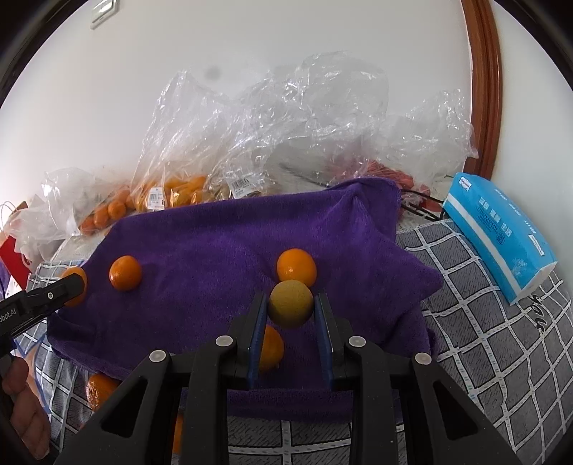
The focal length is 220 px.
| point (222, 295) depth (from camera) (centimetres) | 18 |
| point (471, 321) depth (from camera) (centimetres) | 13 |
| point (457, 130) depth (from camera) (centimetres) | 24 |
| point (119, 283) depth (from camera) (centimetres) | 17 |
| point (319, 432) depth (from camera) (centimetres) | 10 |
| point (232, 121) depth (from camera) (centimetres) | 28 |
